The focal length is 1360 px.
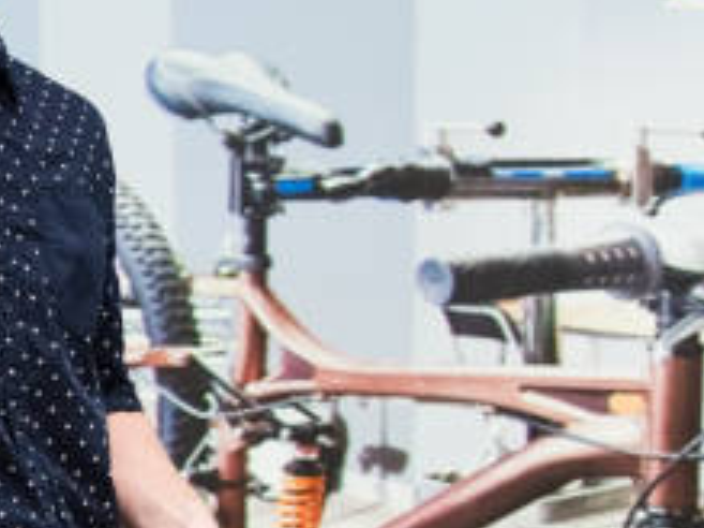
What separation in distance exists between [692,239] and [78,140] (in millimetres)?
707

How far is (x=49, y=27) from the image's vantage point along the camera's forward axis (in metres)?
6.66

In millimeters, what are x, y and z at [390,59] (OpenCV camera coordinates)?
(157, -814, 5406)

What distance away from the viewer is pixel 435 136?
2222 mm

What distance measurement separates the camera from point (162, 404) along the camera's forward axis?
3047 mm

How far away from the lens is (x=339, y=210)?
5.83 m

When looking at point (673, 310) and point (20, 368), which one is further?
point (673, 310)

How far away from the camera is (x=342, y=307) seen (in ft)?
18.9

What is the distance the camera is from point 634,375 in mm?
1899

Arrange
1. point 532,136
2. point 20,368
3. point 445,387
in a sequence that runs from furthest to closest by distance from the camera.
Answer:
point 532,136 > point 445,387 > point 20,368

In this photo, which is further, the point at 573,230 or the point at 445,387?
the point at 573,230

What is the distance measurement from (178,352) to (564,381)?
108 centimetres

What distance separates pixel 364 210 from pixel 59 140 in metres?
4.32

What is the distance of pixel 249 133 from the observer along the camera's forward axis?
267 cm

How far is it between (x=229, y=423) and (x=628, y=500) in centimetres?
109

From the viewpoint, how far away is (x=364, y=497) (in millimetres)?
5439

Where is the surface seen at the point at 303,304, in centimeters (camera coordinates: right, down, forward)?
(-20, 17, 596)

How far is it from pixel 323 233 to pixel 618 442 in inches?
160

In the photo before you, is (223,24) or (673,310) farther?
(223,24)

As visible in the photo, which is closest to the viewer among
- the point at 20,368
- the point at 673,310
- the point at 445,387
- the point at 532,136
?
the point at 20,368

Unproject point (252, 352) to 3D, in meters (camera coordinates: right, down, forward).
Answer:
(-0.20, 0.18, 2.75)

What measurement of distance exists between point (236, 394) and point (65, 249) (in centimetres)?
137

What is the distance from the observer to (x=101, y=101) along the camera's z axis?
22.3ft
